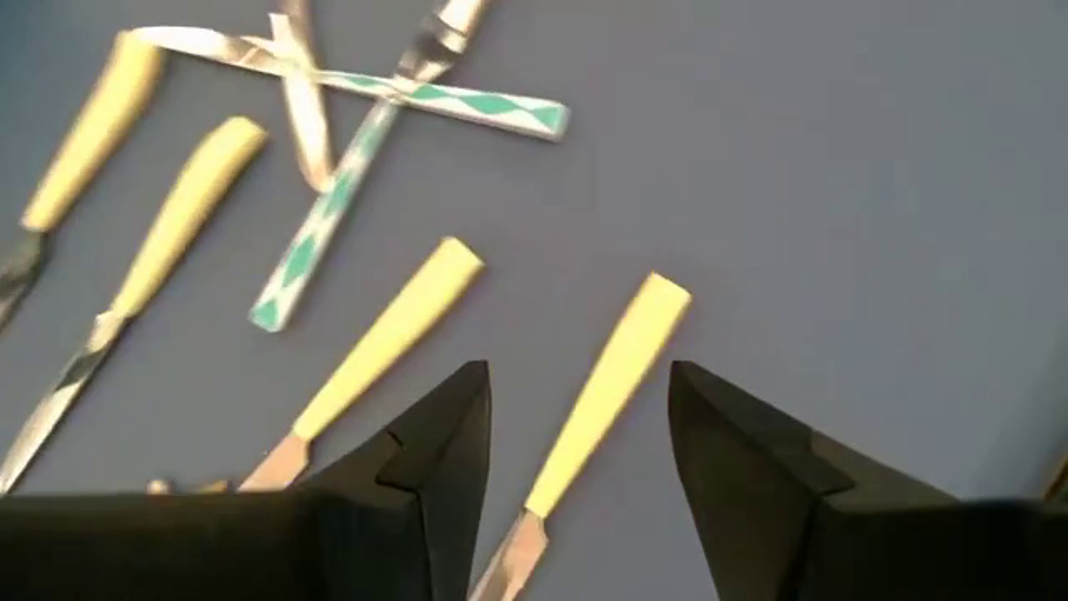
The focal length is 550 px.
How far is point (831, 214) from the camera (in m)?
0.230
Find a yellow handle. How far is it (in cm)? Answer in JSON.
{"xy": [643, 331], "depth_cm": 22.5}
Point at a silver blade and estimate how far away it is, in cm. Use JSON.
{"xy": [109, 323], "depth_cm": 26.1}
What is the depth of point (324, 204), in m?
0.252
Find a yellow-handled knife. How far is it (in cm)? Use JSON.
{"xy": [224, 152], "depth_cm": 25.8}
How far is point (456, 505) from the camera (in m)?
0.075
